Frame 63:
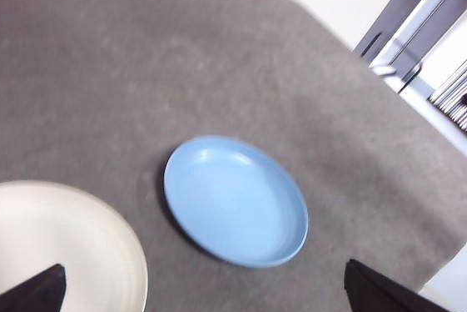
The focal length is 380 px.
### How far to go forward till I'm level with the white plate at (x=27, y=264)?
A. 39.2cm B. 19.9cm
B

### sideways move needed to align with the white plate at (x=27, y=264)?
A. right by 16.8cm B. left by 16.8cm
B

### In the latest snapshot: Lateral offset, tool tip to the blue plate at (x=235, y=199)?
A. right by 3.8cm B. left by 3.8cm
A

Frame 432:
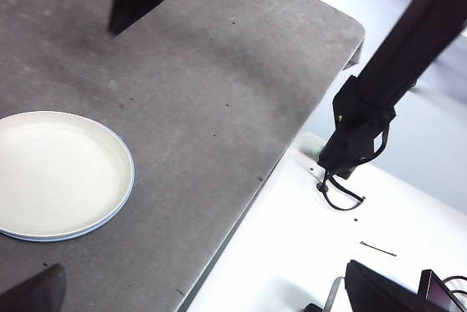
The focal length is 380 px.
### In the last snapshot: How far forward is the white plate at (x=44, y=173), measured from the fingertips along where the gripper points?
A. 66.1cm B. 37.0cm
B

